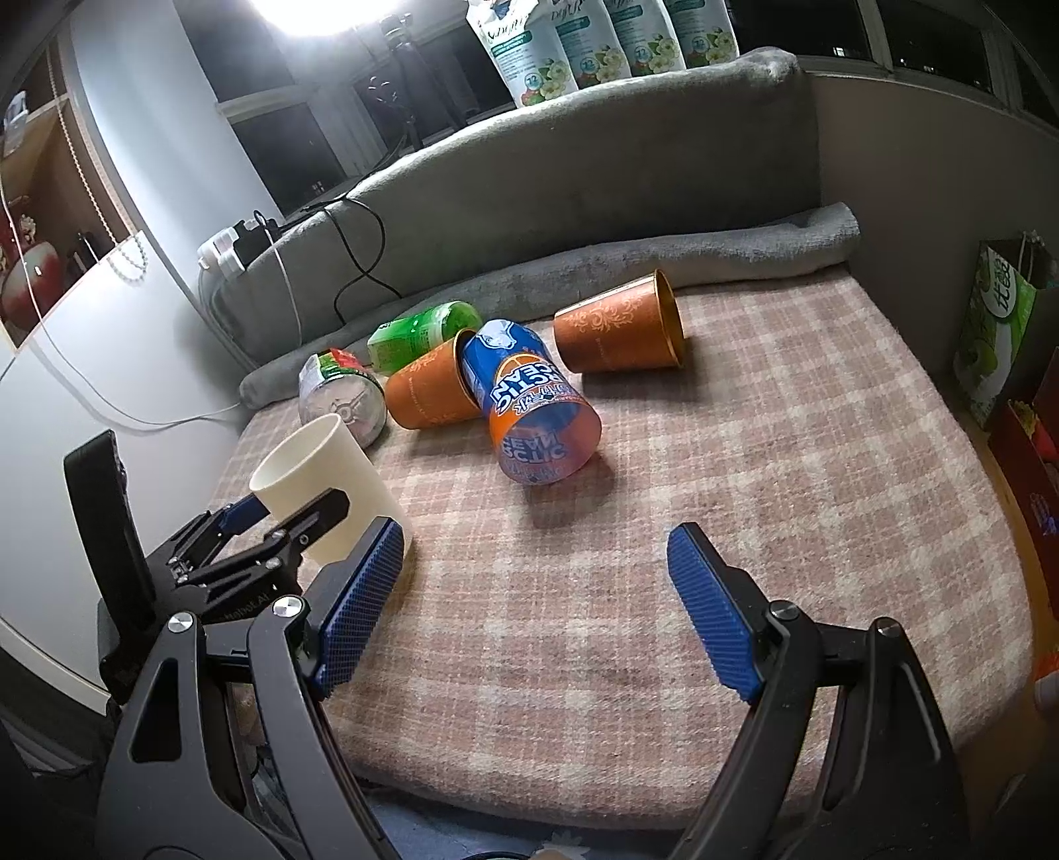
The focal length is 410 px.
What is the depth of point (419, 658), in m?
0.205
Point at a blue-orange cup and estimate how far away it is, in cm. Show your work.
Position in the image: (546, 431)
Edges: (490, 428), (561, 373)
Size in the image = sqrt((561 - 490)**2 + (428 - 373)**2) = 90 px
Actual size ~ 5.6 cm
Depth = focal length * actual size / size in the image = 410 * 5.6 / 90 = 25.5 cm
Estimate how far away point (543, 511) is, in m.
0.251
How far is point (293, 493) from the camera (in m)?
0.189
